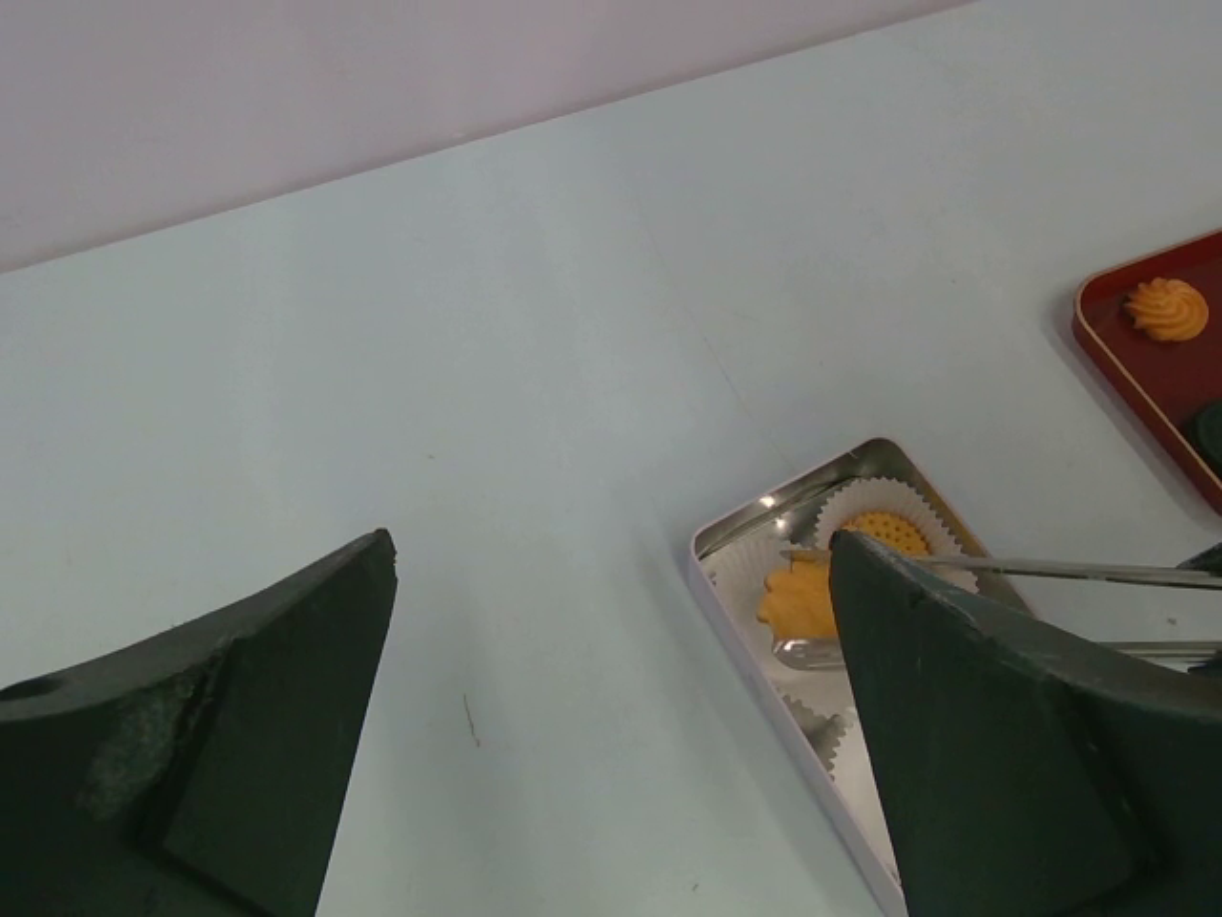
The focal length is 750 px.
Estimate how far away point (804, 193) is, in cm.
48.5
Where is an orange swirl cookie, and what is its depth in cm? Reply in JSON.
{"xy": [1169, 310], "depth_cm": 41.2}
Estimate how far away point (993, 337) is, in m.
0.429
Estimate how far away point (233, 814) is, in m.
0.089
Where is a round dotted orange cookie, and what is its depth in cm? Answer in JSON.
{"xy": [905, 535], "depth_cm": 36.3}
